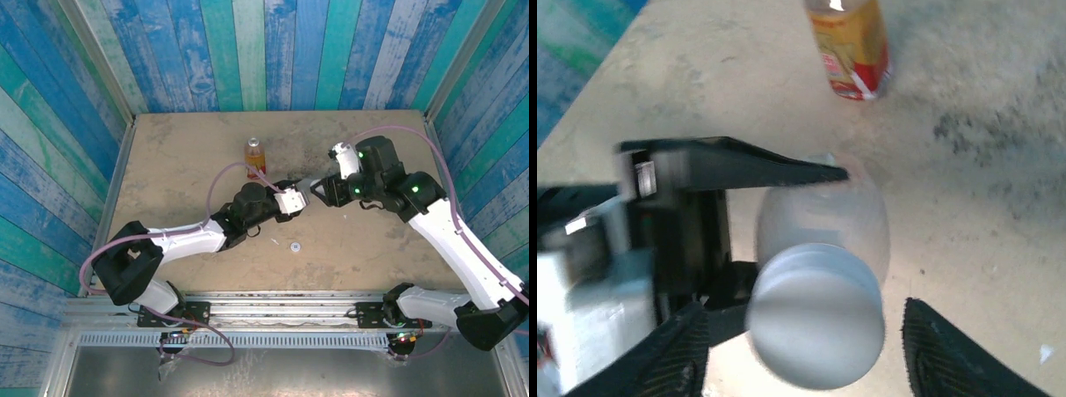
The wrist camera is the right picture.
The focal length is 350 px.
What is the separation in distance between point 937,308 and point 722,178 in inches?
10.42

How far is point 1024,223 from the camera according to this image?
1.066 feet

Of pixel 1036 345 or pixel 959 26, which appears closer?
pixel 1036 345

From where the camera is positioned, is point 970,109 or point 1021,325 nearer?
point 1021,325

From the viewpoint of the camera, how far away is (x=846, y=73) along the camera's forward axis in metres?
0.38

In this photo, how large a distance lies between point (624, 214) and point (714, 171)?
0.04 meters

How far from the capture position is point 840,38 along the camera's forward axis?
32.3 cm

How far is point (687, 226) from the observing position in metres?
0.16

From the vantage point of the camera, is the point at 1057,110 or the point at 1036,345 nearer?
the point at 1036,345

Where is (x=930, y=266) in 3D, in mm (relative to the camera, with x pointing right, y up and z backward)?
(127, -67, -340)

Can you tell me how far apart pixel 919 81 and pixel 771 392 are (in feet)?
1.25

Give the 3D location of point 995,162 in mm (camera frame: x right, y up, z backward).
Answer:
(198, 37, -351)

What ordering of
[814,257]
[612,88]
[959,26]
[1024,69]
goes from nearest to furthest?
[814,257] < [1024,69] < [959,26] < [612,88]

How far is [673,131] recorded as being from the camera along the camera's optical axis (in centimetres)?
51.1

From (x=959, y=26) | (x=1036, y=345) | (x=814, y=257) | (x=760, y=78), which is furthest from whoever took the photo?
(x=760, y=78)

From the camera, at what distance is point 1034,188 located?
0.33m

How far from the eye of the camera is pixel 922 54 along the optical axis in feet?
1.37

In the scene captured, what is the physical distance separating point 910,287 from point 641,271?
11.33 inches

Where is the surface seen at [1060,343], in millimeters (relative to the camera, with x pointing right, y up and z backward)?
(219, -123, -288)

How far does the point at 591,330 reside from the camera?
9.5 centimetres

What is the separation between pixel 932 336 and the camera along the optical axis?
72 mm

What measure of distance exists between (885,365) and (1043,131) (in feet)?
0.92

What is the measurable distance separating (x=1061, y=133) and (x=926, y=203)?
0.15 m
